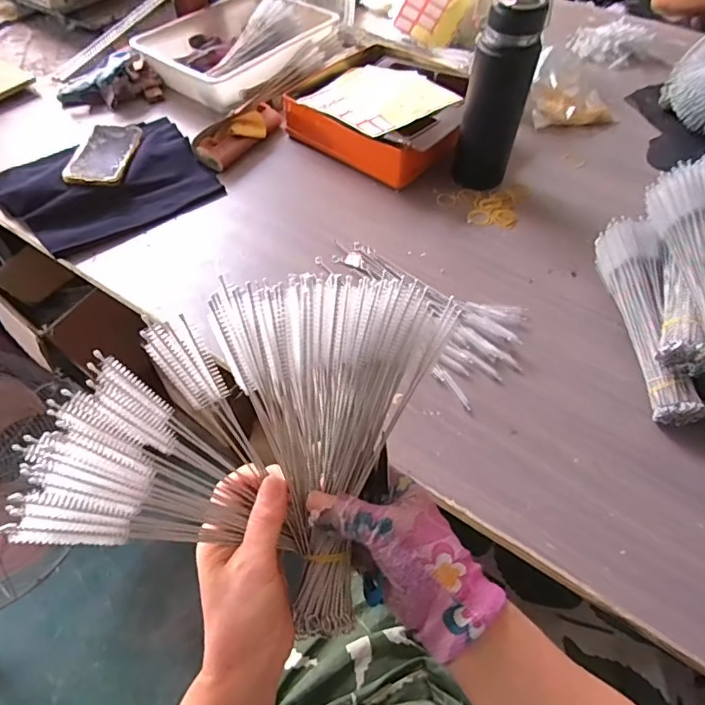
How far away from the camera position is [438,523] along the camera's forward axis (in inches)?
12.51

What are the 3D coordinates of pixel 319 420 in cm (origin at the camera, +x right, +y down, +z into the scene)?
(-2.4, 4.9, 34.6)

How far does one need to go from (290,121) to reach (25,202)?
0.411 m

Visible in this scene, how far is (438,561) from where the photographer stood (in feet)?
0.969

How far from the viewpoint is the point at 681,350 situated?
487 mm

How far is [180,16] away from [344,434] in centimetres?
97.2

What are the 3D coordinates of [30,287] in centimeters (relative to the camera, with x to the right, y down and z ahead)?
(-69.6, -13.9, 104.8)

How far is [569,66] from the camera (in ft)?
2.932

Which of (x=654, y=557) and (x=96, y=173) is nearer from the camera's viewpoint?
(x=654, y=557)

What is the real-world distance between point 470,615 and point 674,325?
38.7 cm

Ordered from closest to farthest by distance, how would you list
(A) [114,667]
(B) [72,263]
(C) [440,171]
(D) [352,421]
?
1. (D) [352,421]
2. (B) [72,263]
3. (C) [440,171]
4. (A) [114,667]

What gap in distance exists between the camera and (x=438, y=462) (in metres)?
0.499

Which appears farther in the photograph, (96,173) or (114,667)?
(114,667)

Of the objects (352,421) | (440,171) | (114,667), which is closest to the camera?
(352,421)

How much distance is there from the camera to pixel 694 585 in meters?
0.436

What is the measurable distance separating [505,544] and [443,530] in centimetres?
18.3

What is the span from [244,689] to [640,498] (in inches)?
15.91

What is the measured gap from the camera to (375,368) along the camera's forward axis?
34.9 centimetres

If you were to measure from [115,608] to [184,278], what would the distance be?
2.613 ft

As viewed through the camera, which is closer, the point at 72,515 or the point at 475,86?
the point at 72,515

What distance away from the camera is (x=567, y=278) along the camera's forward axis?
0.654 meters

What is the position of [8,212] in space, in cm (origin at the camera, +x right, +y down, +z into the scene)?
(-48.4, -19.5, 68.4)

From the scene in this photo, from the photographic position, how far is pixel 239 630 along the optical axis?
27.7 cm
